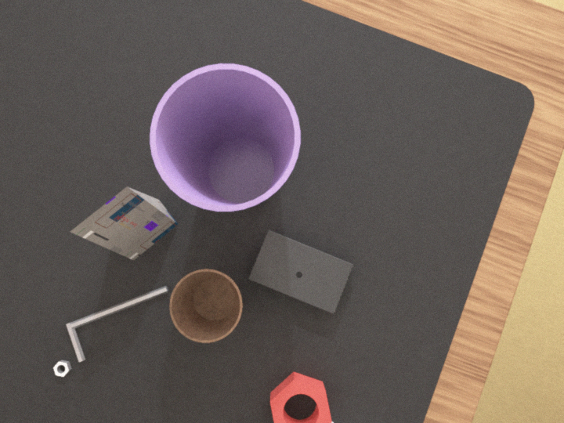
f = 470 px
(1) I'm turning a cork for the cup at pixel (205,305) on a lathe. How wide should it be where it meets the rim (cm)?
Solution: 4.4 cm
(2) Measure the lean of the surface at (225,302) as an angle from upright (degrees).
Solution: 90°
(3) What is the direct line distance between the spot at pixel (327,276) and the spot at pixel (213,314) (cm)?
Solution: 8.6 cm
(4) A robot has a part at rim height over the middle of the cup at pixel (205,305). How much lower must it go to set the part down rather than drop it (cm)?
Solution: 3.8 cm
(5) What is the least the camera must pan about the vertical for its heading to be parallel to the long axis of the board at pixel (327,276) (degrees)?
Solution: 73°
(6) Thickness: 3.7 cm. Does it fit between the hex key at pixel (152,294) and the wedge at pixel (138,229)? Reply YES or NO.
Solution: NO
